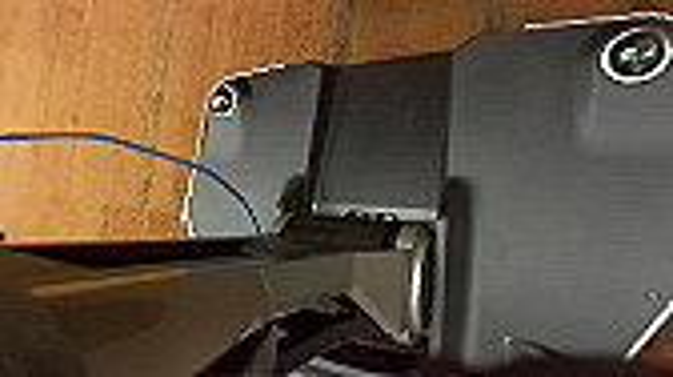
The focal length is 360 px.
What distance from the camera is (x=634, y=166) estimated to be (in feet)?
1.13

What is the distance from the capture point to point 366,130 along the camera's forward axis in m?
0.52

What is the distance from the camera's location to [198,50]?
1.06m

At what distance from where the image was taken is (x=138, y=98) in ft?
3.86

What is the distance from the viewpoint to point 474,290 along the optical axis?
37.0 centimetres

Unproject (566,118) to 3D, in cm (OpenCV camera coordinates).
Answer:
(23.8, -7.2, 37.3)

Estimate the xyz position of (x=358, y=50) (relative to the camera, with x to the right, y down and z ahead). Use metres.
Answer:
(0.051, -0.309, 0.808)

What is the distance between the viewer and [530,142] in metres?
0.38

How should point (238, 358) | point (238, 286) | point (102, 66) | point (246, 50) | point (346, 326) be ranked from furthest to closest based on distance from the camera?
point (102, 66) → point (246, 50) → point (346, 326) → point (238, 286) → point (238, 358)

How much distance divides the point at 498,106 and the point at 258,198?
349mm

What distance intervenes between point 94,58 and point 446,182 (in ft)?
4.76

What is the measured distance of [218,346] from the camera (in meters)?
0.17

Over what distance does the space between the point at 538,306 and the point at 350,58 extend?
25.14 inches

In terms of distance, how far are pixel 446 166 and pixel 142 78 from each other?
112.9 centimetres

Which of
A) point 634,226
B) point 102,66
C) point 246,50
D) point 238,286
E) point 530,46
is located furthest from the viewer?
point 102,66

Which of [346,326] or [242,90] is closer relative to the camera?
[346,326]

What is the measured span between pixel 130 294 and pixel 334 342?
0.17m

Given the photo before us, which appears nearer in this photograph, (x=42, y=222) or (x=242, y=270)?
(x=242, y=270)

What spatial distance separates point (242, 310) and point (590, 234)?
1.117ft

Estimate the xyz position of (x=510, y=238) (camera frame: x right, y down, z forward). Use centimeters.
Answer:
(18.0, 5.2, 37.3)

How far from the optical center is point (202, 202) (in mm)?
609

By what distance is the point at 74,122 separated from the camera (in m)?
1.35

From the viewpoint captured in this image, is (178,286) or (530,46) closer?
(178,286)
